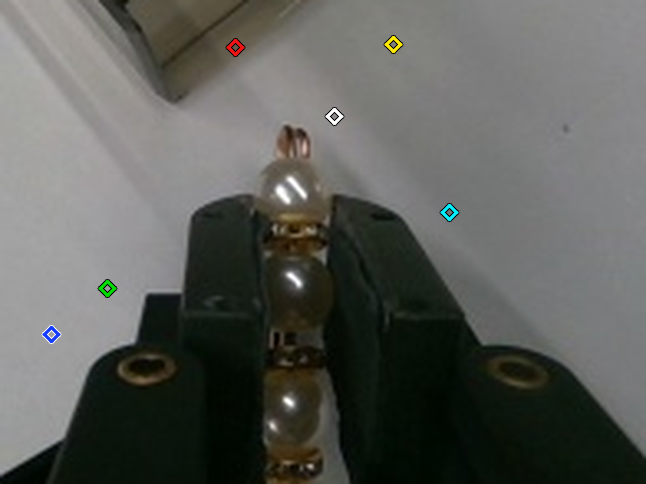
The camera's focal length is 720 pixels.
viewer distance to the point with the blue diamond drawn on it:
11.4 cm
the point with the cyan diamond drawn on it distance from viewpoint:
12.6 cm
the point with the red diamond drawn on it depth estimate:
12.5 cm
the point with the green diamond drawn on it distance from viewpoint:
11.6 cm
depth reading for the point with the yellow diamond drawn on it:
13.0 cm
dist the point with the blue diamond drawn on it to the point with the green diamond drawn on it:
1.2 cm
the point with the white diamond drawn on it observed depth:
12.7 cm
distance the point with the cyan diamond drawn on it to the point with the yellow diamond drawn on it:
3.2 cm
